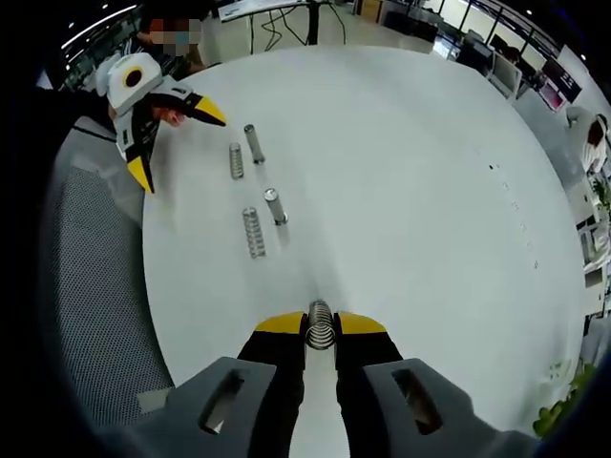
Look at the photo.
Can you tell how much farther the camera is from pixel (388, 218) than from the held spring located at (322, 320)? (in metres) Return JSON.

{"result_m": 0.101}

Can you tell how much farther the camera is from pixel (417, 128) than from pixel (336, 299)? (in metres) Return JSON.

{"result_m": 0.089}

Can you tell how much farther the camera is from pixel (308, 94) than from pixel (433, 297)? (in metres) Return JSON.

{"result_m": 0.110}

